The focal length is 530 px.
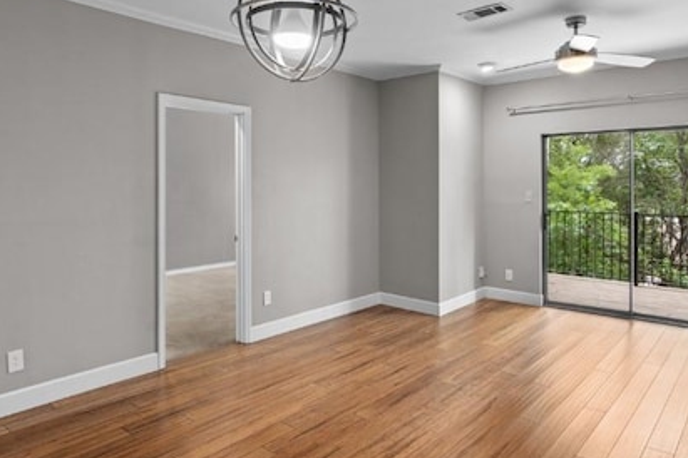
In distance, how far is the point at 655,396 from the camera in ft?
11.9

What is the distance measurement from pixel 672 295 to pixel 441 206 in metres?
2.64

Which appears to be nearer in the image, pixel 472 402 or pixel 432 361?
pixel 472 402

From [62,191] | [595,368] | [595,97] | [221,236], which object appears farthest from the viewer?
[221,236]

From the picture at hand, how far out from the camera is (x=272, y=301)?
15.9 ft

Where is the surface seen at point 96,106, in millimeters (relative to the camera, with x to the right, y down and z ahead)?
(-1674, -834, 3477)

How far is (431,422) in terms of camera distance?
323 cm

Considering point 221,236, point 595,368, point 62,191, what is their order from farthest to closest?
point 221,236
point 595,368
point 62,191

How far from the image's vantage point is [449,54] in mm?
4882

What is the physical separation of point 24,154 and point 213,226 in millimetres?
5266

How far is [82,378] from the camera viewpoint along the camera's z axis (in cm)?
356

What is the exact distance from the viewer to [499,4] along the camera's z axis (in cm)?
353

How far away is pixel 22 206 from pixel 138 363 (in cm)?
137

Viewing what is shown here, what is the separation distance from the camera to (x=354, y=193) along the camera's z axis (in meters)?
5.69

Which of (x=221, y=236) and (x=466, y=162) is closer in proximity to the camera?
(x=466, y=162)

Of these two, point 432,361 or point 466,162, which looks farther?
point 466,162

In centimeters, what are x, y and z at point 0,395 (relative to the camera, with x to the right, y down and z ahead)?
(-203, 97, 318)

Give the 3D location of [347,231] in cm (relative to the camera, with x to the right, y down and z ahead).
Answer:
(3, 1, 564)

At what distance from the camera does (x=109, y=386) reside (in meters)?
3.66

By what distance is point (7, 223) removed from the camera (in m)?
3.12

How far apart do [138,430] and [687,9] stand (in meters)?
4.49

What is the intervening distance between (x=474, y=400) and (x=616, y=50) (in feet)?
11.2

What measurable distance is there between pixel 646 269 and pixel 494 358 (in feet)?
7.86
